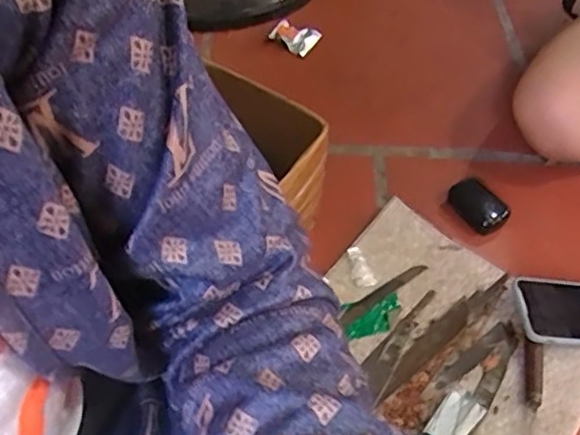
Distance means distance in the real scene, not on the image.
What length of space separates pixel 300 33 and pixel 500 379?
606 millimetres

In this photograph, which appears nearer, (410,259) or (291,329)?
(291,329)

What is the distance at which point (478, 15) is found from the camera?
41.65 inches

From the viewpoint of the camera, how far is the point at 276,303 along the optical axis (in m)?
0.272

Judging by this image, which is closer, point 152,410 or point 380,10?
point 152,410

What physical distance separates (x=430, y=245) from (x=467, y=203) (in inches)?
3.59

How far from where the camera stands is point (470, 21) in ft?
3.435

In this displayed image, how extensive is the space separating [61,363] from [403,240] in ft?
1.827

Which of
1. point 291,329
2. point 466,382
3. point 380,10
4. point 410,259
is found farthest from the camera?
point 380,10

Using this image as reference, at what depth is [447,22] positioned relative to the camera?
1033mm

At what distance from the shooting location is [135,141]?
227 millimetres

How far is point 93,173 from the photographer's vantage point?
23.0cm

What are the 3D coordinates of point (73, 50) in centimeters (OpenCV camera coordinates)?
(-6.7, -5.2, 20.0)

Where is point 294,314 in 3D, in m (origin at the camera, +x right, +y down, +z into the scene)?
(0.002, 0.041, 0.271)

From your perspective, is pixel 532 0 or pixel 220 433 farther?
pixel 532 0

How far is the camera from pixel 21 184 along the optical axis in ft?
0.630

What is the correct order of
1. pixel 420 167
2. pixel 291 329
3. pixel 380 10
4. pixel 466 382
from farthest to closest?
pixel 380 10 → pixel 420 167 → pixel 466 382 → pixel 291 329

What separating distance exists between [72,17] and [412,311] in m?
0.574

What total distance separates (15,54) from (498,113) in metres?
0.831

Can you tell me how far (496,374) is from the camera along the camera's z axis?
65.9cm

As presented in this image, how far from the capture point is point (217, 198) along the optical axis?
0.257 meters

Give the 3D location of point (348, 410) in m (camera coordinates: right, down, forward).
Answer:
(0.022, 0.073, 0.237)

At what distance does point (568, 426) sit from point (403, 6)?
2.338 feet
